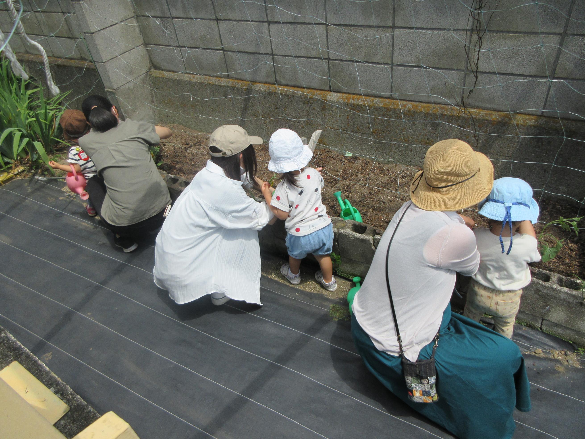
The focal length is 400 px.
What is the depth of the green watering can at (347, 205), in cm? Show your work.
Opposite edges: (334, 192), (362, 222)
Actual size ≈ 30.1 cm
Apparent size = √((362 - 334)² + (222 - 192)²) = 41 px
Depth = focal length · actual size / apparent size = 400 · 30.1 / 41 = 293.7 cm
